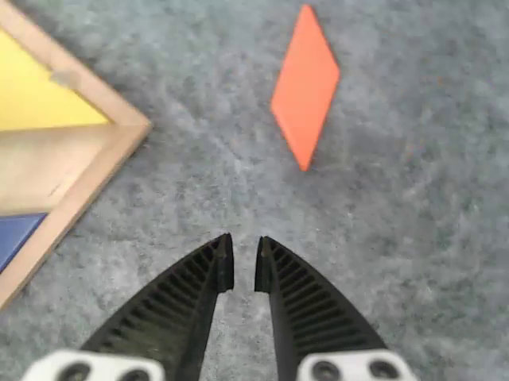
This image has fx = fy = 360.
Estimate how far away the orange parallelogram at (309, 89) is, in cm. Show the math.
Physical size ≈ 2.8 cm
Endpoints: (278, 79), (333, 97)
Size in pixels = √((333 − 278)² + (97 − 79)²) = 58 px
Distance from the camera = focal length × physical size ÷ size in pixels = 360 × 2.8 ÷ 58 = 17.4 cm
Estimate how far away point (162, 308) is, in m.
0.092
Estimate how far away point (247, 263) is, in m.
0.182
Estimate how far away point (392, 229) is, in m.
0.183
